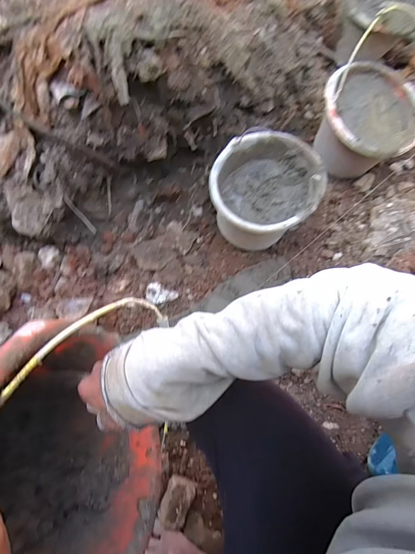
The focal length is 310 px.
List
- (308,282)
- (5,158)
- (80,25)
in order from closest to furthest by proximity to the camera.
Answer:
(308,282)
(80,25)
(5,158)

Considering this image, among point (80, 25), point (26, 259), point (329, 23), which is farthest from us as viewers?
point (329, 23)

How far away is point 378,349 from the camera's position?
229mm

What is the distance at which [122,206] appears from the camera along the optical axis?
856 millimetres

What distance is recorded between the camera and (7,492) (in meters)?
0.369

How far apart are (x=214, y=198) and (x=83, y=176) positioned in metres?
0.311

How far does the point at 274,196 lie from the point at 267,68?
337mm

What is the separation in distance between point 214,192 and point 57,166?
1.149 feet

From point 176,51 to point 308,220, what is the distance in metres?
0.542

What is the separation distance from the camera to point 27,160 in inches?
29.27

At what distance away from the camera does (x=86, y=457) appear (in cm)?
42.3

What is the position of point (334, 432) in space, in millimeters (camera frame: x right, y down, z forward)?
(285, 348, 655)

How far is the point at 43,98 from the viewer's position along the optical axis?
657 mm

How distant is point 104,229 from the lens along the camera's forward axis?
840 mm

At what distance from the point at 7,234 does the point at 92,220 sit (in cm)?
25.7

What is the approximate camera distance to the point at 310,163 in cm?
78.1

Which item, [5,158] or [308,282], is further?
[5,158]

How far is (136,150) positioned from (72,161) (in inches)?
5.61

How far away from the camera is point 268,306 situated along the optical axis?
28.3 centimetres

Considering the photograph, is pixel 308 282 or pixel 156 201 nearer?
pixel 308 282

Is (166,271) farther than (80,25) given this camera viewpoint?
Yes

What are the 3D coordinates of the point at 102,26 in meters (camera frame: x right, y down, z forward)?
(-0.188, -0.444, 0.591)

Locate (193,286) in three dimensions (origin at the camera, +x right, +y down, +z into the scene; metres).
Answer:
(-0.039, 0.028, 0.839)
